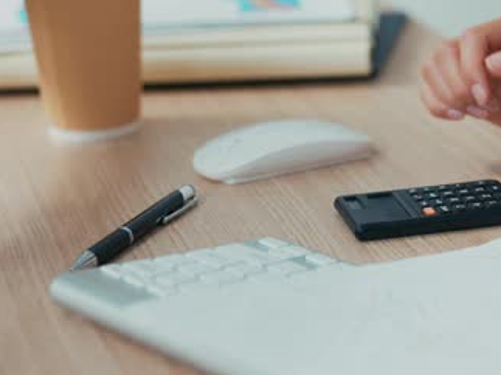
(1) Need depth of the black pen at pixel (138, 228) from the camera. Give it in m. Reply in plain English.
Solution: Along the camera's viewing axis, the black pen at pixel (138, 228) is 1.003 meters out.
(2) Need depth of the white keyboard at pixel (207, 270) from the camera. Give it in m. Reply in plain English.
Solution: Along the camera's viewing axis, the white keyboard at pixel (207, 270) is 0.922 meters out.
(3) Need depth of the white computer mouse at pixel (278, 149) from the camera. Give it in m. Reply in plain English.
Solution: Along the camera's viewing axis, the white computer mouse at pixel (278, 149) is 1.121 meters out.
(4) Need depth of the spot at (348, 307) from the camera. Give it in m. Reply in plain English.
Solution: Along the camera's viewing axis, the spot at (348, 307) is 0.868 meters out.
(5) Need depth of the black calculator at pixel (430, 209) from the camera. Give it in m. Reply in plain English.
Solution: Along the camera's viewing axis, the black calculator at pixel (430, 209) is 1.014 meters out.
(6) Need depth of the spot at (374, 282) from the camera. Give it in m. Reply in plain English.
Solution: Along the camera's viewing axis, the spot at (374, 282) is 0.901 meters out.
